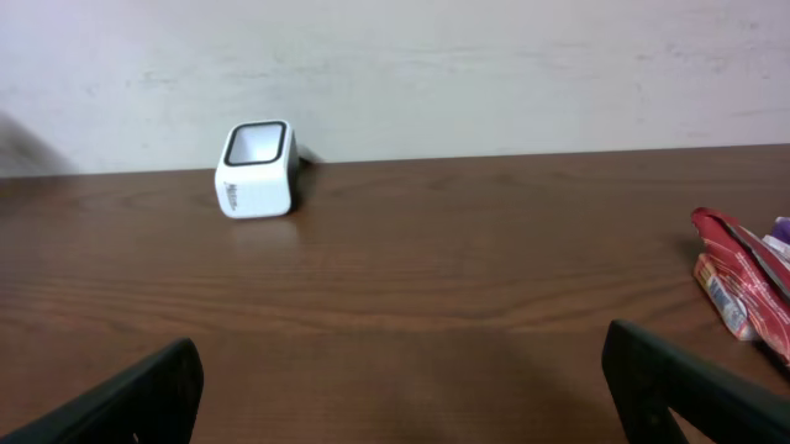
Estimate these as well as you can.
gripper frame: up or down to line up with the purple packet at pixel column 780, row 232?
The gripper should go down.

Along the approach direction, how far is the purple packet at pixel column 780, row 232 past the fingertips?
0.22 m forward.

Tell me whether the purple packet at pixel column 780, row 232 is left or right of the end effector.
It's right for the purple packet at pixel column 780, row 232.

